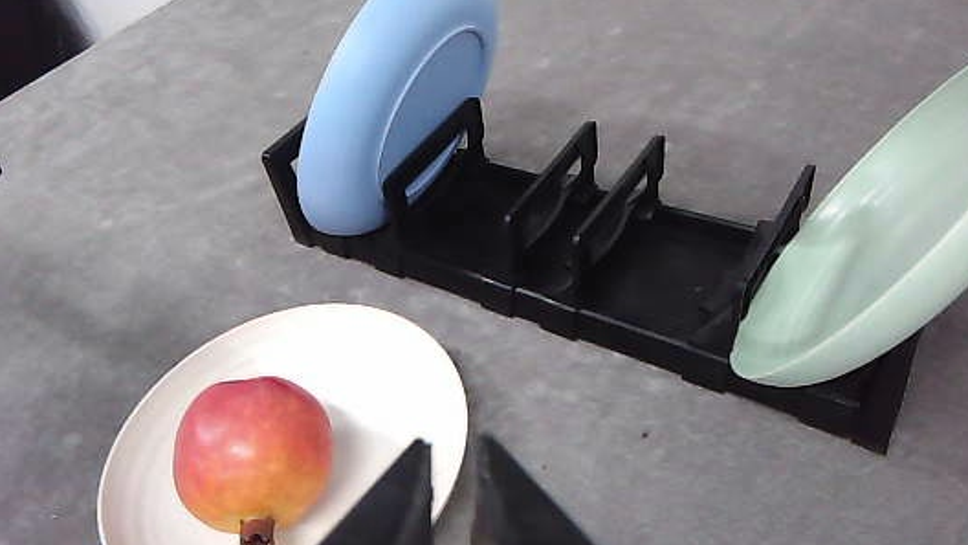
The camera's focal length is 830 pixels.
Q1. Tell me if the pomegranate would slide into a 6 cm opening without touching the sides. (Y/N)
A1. N

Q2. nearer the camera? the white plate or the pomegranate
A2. Between the white plate and the pomegranate, the one that comes first in depth is the pomegranate.

